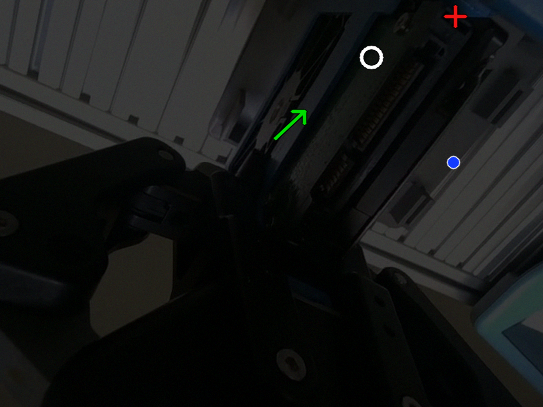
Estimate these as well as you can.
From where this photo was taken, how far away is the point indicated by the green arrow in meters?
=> About 0.125 m
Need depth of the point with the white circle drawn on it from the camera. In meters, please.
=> About 0.103 m
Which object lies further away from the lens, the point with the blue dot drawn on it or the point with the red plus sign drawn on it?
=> The point with the blue dot drawn on it
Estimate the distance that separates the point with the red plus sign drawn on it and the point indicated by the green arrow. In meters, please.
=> About 0.051 m
